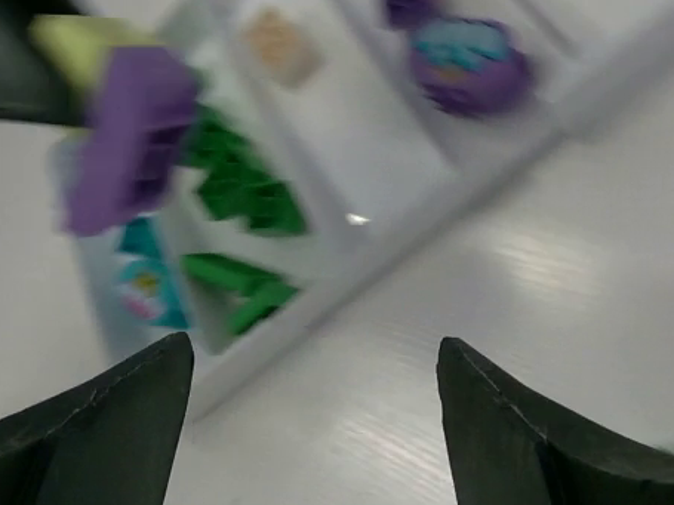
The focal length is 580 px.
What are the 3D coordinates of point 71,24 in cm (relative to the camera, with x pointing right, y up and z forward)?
(-7.6, 6.5, 16.8)

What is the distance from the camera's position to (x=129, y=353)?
41.6 centimetres

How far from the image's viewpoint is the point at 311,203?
35.1 cm

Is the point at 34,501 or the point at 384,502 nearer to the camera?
the point at 34,501

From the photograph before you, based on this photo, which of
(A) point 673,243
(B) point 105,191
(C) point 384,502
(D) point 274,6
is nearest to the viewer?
(B) point 105,191

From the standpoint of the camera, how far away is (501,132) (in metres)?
0.316

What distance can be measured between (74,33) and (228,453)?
0.953 ft

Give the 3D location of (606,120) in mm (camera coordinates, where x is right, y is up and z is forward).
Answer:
(134, 65, 291)

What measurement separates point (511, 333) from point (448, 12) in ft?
0.629

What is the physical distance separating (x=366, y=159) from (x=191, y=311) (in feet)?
0.478

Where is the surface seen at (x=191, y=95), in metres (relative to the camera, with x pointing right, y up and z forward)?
(-0.046, 0.050, 0.186)

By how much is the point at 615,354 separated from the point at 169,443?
0.217m

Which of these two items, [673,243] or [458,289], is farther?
[458,289]

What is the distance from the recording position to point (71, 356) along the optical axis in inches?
19.41

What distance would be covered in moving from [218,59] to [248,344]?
9.28 inches

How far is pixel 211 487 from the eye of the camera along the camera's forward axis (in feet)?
1.257

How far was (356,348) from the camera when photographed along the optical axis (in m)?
0.344

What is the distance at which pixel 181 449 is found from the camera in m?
0.404

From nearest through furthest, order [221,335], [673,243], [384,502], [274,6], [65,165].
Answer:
[673,243], [384,502], [221,335], [274,6], [65,165]

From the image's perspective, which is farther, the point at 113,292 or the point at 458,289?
the point at 113,292

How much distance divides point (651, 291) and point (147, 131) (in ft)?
0.745

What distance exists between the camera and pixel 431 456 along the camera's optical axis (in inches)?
12.04

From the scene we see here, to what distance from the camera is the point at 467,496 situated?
0.115 m
